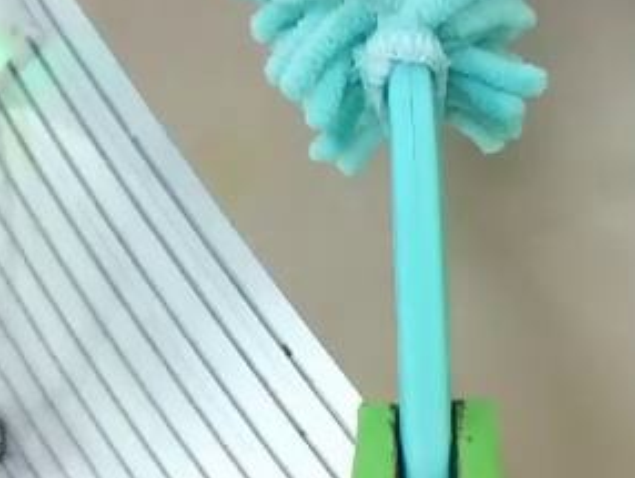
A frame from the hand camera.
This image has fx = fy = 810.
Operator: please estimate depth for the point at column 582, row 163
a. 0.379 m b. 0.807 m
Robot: a.
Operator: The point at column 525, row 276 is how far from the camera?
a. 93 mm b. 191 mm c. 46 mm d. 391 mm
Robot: d.
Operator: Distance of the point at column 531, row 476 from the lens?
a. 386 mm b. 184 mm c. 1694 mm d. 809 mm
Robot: a.
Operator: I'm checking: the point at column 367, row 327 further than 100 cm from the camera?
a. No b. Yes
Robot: a.
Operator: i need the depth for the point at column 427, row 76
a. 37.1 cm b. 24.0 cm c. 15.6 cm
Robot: c.
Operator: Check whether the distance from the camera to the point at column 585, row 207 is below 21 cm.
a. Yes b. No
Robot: b.
